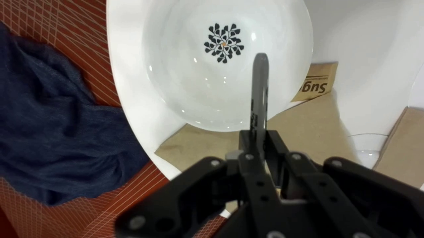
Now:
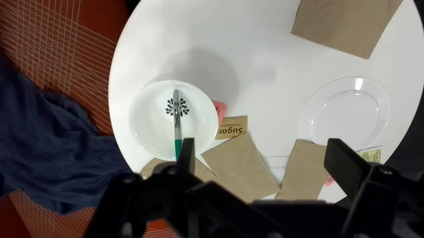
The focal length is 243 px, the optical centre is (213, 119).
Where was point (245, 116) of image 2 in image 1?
[335, 63]
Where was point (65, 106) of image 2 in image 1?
[49, 62]
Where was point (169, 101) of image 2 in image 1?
[211, 28]
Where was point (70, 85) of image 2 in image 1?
[56, 33]
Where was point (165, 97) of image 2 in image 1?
[206, 21]
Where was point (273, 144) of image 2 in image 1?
[368, 114]
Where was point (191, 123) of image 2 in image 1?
[246, 71]
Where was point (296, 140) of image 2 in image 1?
[406, 108]
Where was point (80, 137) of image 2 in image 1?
[71, 105]
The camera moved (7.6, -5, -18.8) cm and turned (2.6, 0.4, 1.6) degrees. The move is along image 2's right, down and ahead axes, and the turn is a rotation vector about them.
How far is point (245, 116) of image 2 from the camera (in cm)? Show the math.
Same point in image 1: (335, 63)
Lens distortion: small
With the camera's turn undone = (335, 63) rotated by (-2.6, -0.4, -1.6) degrees = (330, 71)
Shift in x = 330 − 245 = 85 px
Pixels from centre = 330 − 213 = 117 px
Depth = (focal length × move right − pixels from centre × move ahead) / shift = (243 × 7.6 − 117 × (-18.8)) / 85 = (1846.8 − (-2199.6)) / 85 = 4046.4 / 85 = 47.6 cm
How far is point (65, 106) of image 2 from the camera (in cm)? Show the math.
Same point in image 1: (49, 62)
Lens distortion: small
With the camera's turn undone = (49, 62) rotated by (-2.6, -0.4, -1.6) degrees = (47, 78)
Shift in y = 78 − 106 = -28 px
Pixels from centre = 78 − 119 = -41 px
Depth = (focal length × move down − pixels from centre × move ahead) / shift = (243 × (-5) − (-41) × (-18.8)) / (-28) = (-1215 − 770.8) / (-28) = -1985.8 / (-28) = 70.9 cm
